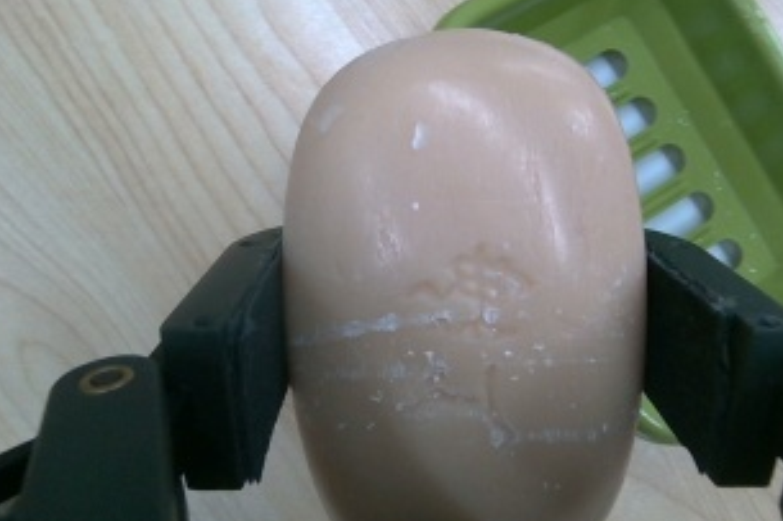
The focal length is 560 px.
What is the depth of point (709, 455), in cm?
7.3
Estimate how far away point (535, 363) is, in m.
0.078
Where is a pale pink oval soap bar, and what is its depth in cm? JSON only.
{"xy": [463, 234], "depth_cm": 7.6}
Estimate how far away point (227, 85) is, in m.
0.170
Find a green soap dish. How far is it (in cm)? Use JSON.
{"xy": [756, 191], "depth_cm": 17.2}
